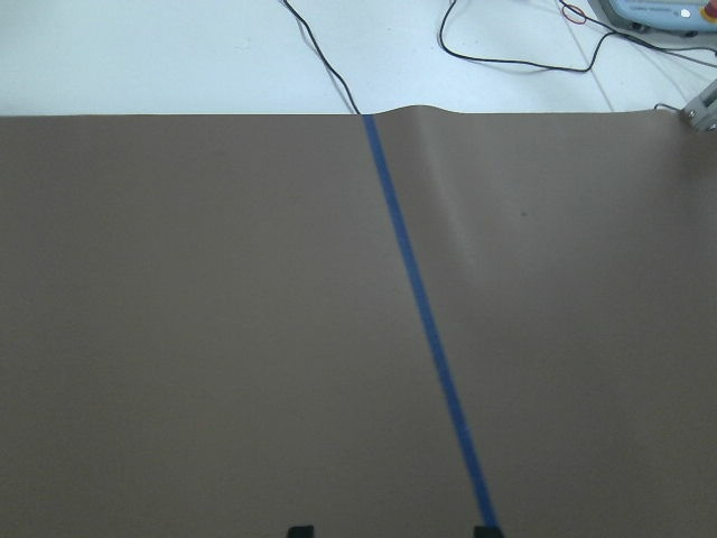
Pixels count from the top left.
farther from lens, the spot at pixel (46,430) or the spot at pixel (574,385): spot at pixel (574,385)
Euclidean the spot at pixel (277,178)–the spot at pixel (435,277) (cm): 15.1
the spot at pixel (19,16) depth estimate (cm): 54.7
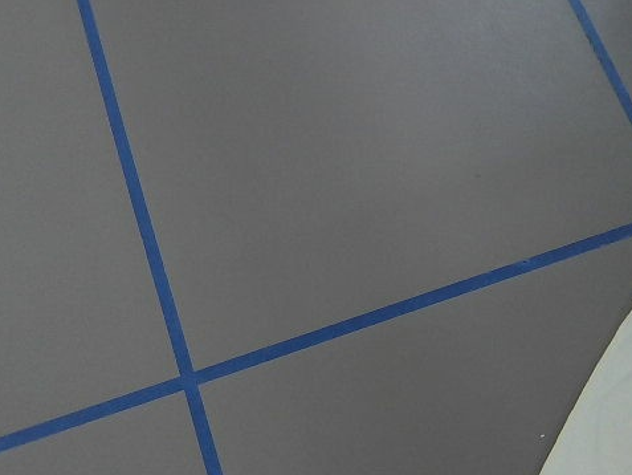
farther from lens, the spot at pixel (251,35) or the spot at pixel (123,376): spot at pixel (251,35)
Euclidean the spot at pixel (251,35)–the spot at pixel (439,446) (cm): 35.8
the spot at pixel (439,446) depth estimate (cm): 42.7
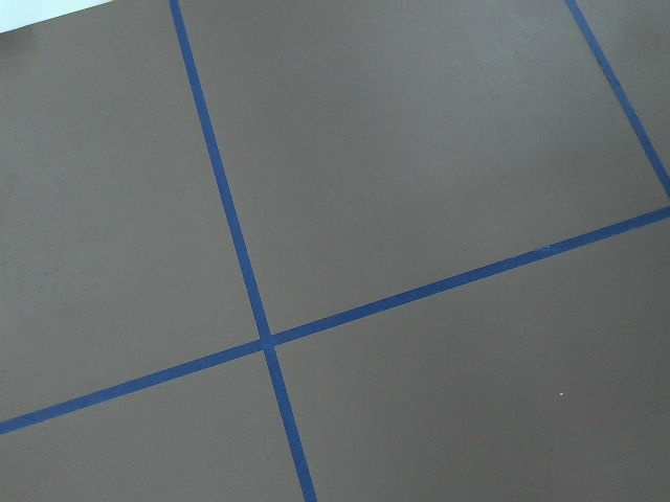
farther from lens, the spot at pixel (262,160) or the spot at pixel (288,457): spot at pixel (262,160)
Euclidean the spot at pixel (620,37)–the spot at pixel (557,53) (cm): 7.0
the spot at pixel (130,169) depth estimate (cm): 47.1
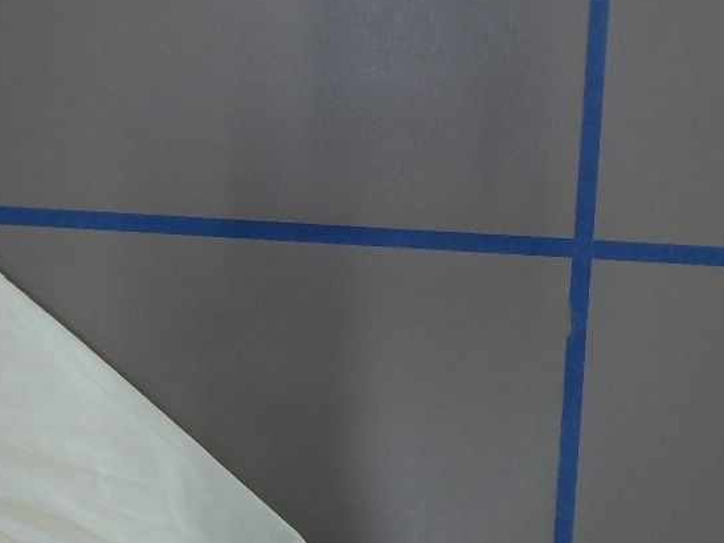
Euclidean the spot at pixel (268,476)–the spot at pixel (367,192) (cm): 15.9
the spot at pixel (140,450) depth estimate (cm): 32.2
